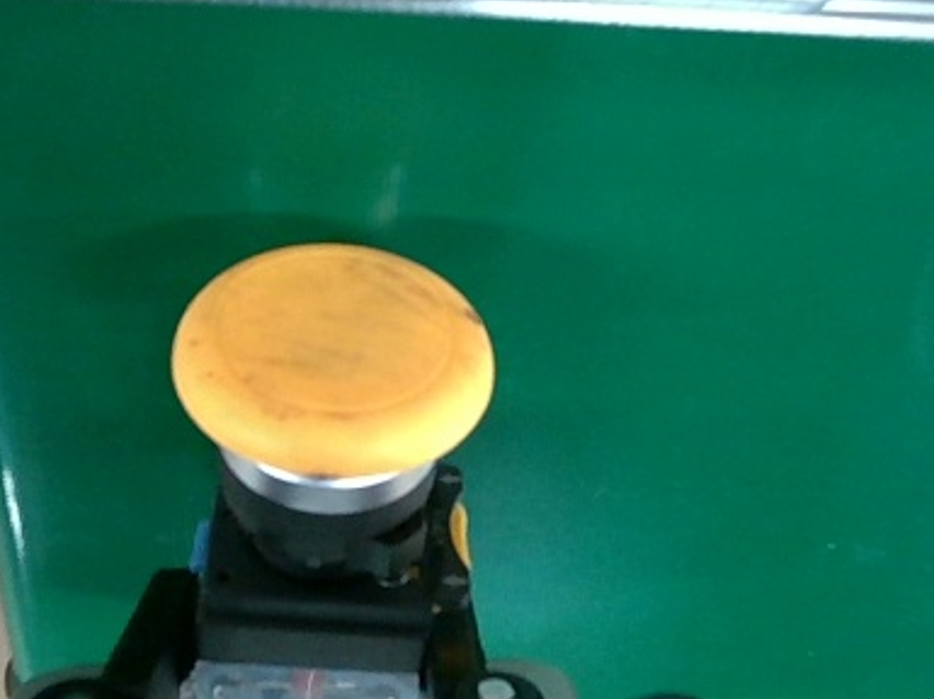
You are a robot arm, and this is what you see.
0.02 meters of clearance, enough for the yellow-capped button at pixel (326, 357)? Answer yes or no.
No.

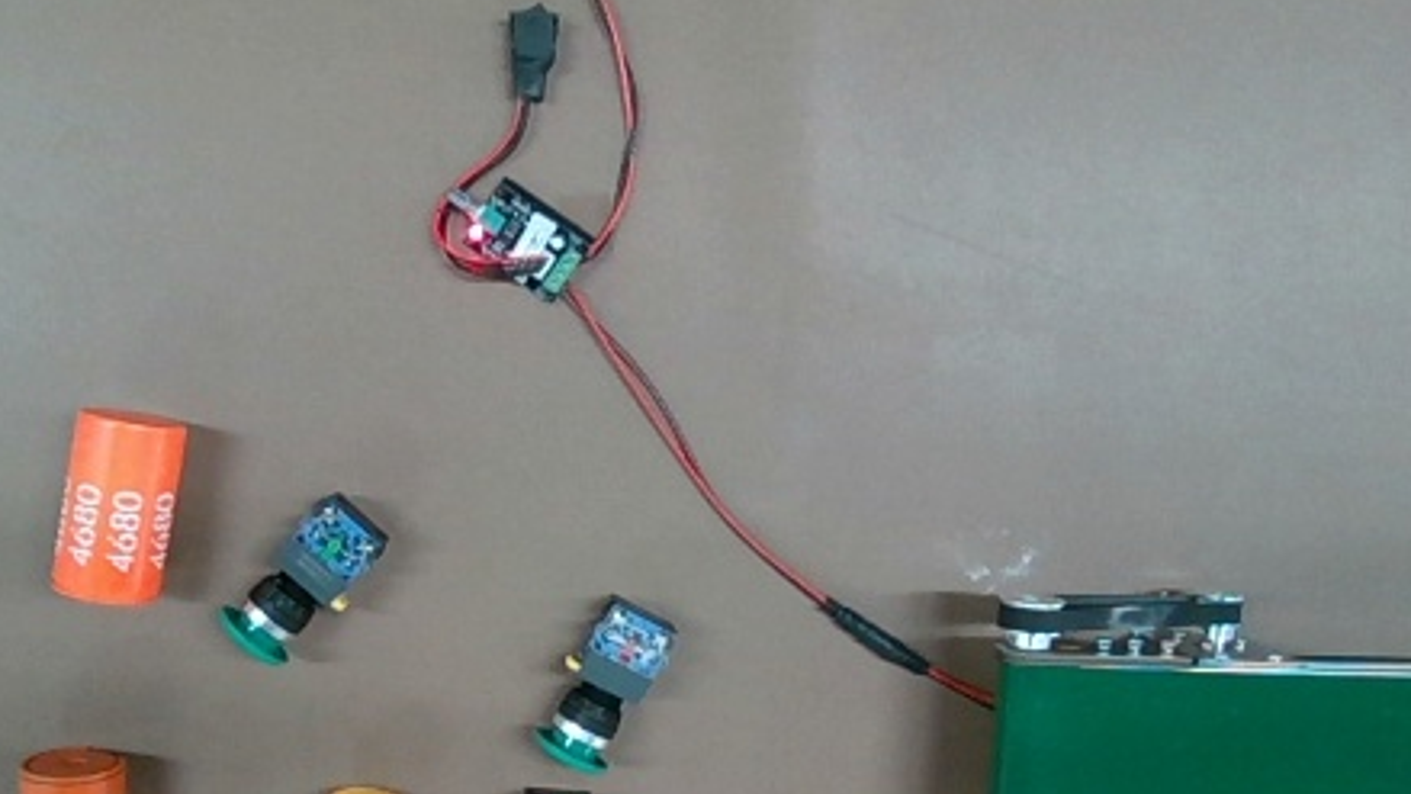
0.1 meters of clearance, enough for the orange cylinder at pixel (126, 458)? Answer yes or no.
Yes.

